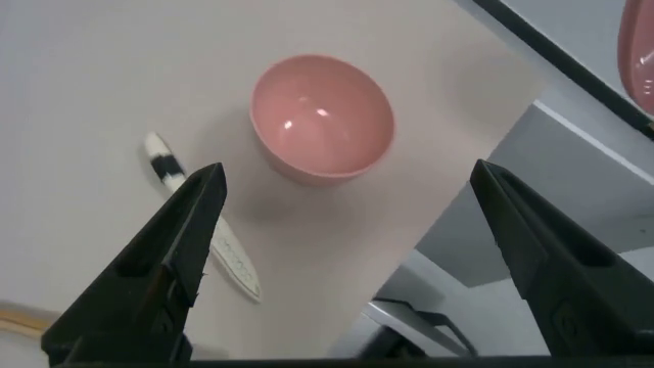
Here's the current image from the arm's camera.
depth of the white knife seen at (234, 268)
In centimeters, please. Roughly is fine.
That's 30 cm.
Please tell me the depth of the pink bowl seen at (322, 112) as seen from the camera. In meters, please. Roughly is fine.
It's roughly 0.39 m from the lens.
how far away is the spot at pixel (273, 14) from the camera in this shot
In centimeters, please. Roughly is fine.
Approximately 48 cm.
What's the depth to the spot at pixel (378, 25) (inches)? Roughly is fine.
Depth: 21 in.
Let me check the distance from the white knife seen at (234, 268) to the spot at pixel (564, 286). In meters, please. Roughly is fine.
0.27 m
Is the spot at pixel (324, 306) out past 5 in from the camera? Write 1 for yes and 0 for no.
1
